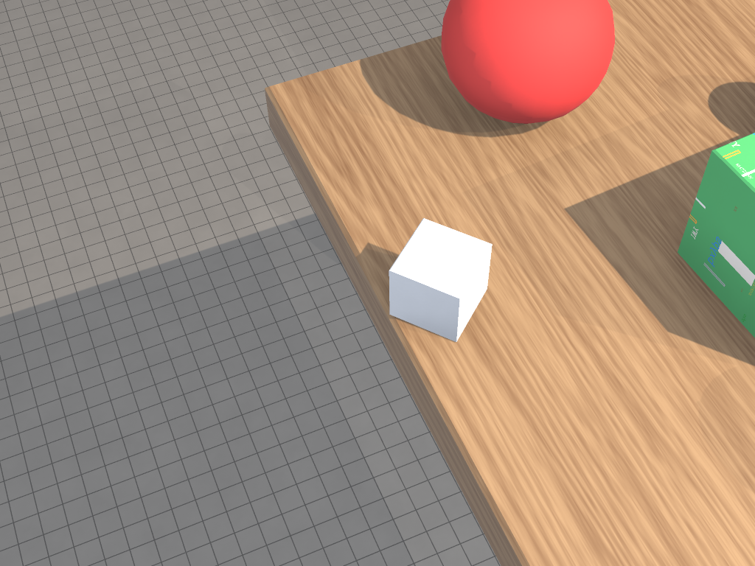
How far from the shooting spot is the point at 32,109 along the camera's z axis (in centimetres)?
181.9

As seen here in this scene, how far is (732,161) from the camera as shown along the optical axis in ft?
1.267

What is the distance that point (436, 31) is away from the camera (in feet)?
6.331

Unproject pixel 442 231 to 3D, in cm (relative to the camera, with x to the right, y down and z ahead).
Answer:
(2.6, -2.1, 41.1)

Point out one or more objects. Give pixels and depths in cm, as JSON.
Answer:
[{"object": "block", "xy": [439, 279], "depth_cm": 39.6}]

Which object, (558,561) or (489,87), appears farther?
(489,87)

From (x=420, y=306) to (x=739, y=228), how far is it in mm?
127

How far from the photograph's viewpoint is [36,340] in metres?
1.515

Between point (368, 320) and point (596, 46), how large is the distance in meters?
1.098

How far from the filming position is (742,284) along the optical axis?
0.405 m

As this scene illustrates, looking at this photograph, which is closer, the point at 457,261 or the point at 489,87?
the point at 457,261

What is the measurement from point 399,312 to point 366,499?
97.0 centimetres

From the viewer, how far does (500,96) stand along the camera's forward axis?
1.485 ft

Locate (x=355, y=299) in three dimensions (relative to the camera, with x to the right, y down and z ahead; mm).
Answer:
(-33, 25, 1549)

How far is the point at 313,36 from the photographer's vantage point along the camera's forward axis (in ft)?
6.322

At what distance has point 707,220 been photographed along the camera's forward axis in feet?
1.348

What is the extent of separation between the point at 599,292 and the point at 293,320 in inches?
44.20

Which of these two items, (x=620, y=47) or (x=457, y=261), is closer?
(x=457, y=261)
